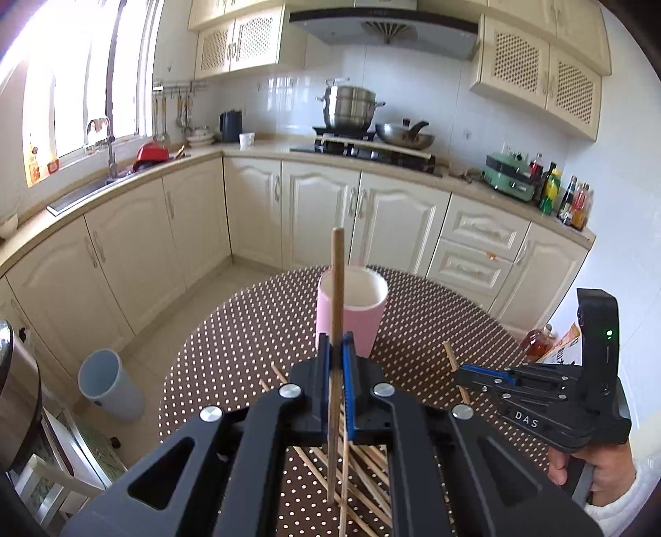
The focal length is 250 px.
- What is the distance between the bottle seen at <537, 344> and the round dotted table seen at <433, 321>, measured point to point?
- The distance is about 1.074 metres.
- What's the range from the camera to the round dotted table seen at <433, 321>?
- That's 0.406 metres.
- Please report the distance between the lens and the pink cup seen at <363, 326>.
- I'd estimate 0.281 metres.
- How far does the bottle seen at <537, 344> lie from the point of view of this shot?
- Maybe 0.956 metres.
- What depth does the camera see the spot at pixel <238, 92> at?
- Depth: 1.524 metres.
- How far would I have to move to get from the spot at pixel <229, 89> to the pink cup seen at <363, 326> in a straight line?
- The distance is about 2.181 metres.
